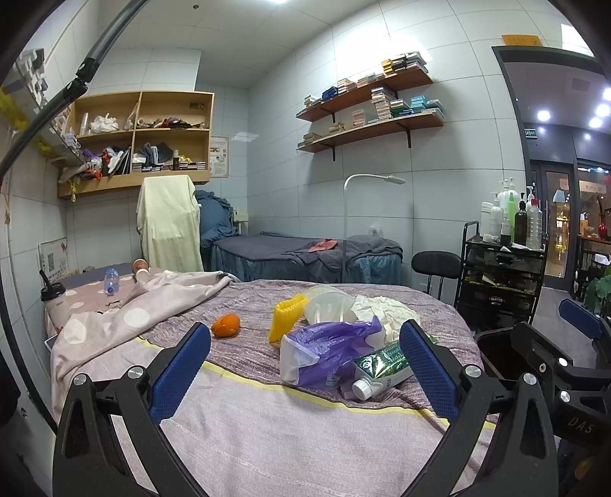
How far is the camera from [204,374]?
290 mm

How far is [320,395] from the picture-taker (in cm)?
24.8

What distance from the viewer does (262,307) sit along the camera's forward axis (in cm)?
57.9

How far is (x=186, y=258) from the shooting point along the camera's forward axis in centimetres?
152.5

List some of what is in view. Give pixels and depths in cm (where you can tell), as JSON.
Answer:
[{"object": "clear plastic cup", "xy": [328, 306]}, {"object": "dark bin", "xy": [496, 355], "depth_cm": 39.8}, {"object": "blanket", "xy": [145, 310], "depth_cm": 48.3}, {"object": "purple plastic bag", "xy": [325, 353], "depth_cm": 24.1}, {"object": "water bottle", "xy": [112, 281]}, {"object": "drink cup", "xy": [57, 306]}]

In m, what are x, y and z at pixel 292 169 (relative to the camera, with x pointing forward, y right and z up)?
(2.275, -0.143, 0.888)

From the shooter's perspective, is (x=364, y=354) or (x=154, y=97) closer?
(x=364, y=354)

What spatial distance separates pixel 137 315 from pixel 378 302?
55.5 centimetres

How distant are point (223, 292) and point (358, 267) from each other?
0.599 meters

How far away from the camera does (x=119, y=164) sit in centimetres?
134.5

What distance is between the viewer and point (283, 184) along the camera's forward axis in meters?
2.442

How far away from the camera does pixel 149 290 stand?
56.3cm

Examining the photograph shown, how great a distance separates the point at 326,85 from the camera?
1730mm

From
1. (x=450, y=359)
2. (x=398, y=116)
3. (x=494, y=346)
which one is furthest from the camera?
(x=398, y=116)

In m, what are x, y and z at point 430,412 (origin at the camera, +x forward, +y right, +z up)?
(0.181, 0.131, -0.165)

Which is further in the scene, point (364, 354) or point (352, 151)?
point (352, 151)

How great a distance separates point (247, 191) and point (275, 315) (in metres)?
3.061

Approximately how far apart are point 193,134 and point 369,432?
2.322 m
